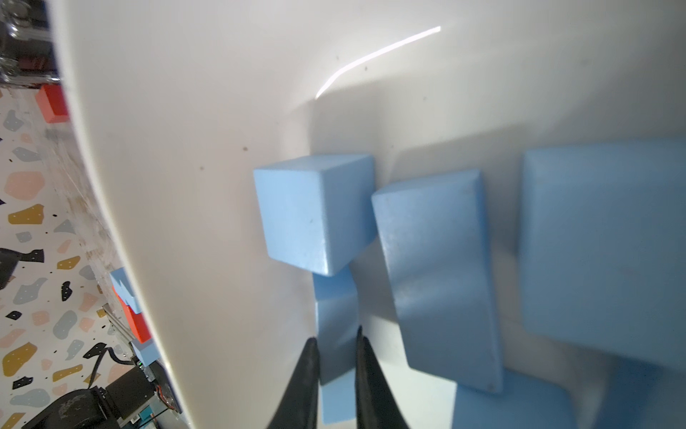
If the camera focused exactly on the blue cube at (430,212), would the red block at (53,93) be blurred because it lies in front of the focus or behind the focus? Behind the focus.
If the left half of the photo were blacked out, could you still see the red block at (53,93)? No.
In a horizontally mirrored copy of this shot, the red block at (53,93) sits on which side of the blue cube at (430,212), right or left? Right.
